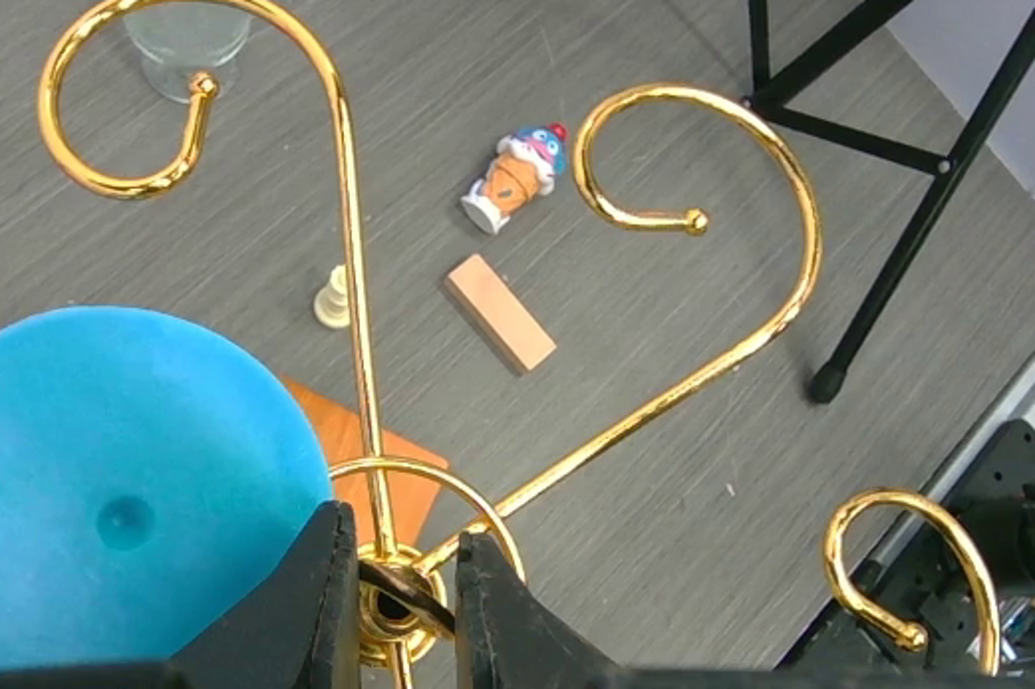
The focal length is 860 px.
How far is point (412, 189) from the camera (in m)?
0.530
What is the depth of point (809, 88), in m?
0.615
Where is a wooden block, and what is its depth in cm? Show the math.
Pixel: (485, 296)
Edge pixels: (460, 267), (538, 362)
Span in the image = sqrt((538 - 460)**2 + (362 - 267)**2) = 123 px
Actual span ~ 7.4 cm
Depth = focal length * actual span / span in the image = 860 * 7.4 / 123 = 51.7 cm
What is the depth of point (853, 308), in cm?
59.0
